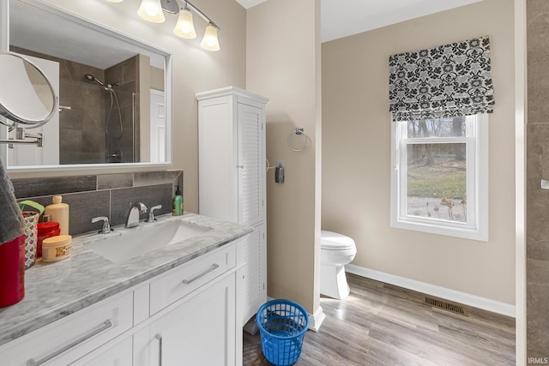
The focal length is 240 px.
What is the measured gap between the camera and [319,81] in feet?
6.07

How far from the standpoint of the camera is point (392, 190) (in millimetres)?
2447

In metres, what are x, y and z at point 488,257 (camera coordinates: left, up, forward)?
(-1.88, -0.65, 2.07)

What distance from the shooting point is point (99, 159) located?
47.3 inches

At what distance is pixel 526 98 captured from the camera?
2.88 feet

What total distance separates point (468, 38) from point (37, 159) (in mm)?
3168

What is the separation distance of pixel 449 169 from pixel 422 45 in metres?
1.22

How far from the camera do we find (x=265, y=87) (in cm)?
204

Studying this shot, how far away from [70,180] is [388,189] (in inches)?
100

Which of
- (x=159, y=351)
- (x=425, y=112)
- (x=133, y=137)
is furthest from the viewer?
(x=425, y=112)

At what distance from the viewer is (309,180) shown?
185cm

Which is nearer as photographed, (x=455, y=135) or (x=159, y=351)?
(x=159, y=351)

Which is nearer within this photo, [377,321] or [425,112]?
[377,321]

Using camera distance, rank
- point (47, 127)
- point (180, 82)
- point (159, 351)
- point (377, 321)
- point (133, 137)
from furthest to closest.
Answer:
point (377, 321)
point (180, 82)
point (133, 137)
point (47, 127)
point (159, 351)

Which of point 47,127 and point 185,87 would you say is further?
point 185,87

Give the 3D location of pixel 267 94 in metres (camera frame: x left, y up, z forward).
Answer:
(0.06, 0.76, 2.03)

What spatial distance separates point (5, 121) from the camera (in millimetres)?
859

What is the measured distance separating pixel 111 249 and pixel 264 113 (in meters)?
1.31

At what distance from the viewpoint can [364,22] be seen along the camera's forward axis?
2418 millimetres

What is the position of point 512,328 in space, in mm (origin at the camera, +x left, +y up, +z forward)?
(-1849, -1133, 1834)

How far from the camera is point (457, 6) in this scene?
2.11 meters

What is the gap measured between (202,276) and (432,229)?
89.2 inches

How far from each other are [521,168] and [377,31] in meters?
2.19
